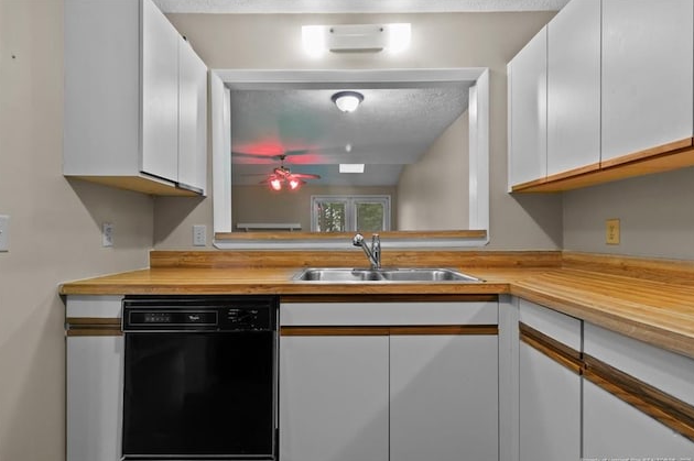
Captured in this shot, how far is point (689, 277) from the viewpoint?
4.06 feet

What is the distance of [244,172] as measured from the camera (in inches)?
241

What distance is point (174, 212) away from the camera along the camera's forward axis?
1993 millimetres

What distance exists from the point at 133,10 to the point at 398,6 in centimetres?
133

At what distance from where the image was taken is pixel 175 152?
5.25ft

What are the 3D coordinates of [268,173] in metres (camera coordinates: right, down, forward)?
(-1.37, -0.99, 6.13)

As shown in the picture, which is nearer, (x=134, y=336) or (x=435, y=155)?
(x=134, y=336)

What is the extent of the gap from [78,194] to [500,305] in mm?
1733

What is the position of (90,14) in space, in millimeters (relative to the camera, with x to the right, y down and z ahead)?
(-963, -811, 1327)

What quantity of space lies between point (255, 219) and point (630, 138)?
6.35 m

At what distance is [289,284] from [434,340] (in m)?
0.60

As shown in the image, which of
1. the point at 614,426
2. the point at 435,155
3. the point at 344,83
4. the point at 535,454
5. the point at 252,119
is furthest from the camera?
the point at 435,155

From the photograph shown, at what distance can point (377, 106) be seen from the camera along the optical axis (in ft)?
10.9

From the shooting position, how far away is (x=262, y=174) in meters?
6.19

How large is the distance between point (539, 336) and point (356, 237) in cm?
97

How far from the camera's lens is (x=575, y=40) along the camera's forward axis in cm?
137

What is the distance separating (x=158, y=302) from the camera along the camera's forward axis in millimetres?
1309

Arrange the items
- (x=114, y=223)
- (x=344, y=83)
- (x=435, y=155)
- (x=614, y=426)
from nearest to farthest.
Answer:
(x=614, y=426) < (x=114, y=223) < (x=344, y=83) < (x=435, y=155)

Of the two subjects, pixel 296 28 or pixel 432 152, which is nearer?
pixel 296 28

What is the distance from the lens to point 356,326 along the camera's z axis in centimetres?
136

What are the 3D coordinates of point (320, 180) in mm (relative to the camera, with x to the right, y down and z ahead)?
(-496, -907, 6485)

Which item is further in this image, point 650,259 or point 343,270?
point 343,270

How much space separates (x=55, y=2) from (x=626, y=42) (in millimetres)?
1977
